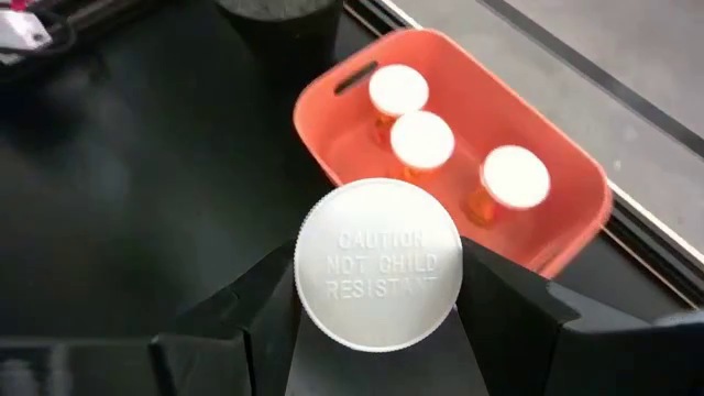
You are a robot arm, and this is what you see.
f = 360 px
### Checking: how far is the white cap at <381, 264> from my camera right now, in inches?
3.7 in or so.

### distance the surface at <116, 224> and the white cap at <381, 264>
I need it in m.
About 0.300 m, straight-line.

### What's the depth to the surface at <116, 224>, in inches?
Looks like 12.1 in.

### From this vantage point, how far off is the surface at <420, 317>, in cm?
It's about 9.2 cm away.

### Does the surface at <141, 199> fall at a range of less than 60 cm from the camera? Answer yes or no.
yes

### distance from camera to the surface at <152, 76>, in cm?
Approximately 36.3 cm.

